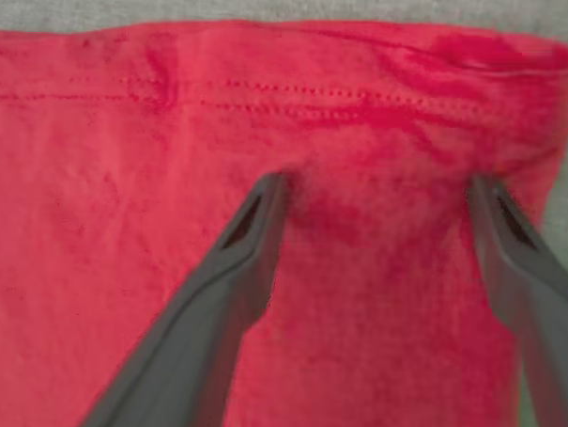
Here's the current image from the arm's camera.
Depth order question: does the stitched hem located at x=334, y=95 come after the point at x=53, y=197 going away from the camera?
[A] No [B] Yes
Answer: [A]
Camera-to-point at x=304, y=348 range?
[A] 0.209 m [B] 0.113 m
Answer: [B]
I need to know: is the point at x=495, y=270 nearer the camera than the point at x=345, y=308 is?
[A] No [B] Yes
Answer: [B]
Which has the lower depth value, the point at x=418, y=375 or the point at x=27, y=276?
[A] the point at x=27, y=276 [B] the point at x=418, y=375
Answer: [B]
